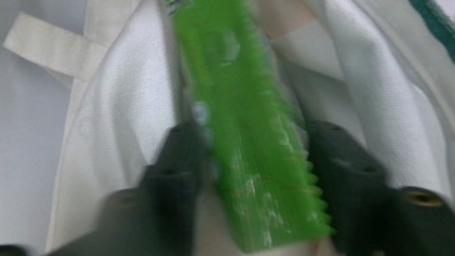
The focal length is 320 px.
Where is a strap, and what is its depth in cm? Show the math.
Pixel: (45, 43)
Opposite edges: (45, 67), (63, 28)
Apparent size = sqrt((63 - 45)^2 + (67 - 28)^2) = 43 px
Actual size ≈ 2.4 cm
Distance from the camera = focal length * actual size / apparent size = 320 * 2.4 / 43 = 17.9 cm
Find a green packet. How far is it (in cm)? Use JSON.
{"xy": [274, 204], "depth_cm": 8.3}
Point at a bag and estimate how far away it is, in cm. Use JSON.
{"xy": [383, 71], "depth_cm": 12.1}
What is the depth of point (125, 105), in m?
0.111
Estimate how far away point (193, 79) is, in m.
0.109
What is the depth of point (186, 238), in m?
0.078
